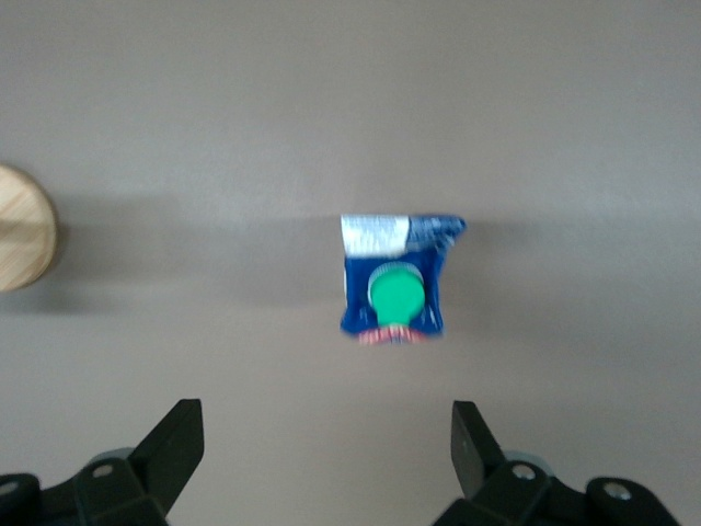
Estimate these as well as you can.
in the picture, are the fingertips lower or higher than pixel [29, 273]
Lower.

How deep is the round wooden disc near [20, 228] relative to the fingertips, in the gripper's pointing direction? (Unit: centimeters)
26.7 cm.

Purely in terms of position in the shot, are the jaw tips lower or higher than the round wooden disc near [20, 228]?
Lower.

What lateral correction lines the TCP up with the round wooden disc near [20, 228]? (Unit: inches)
12.9 in left.

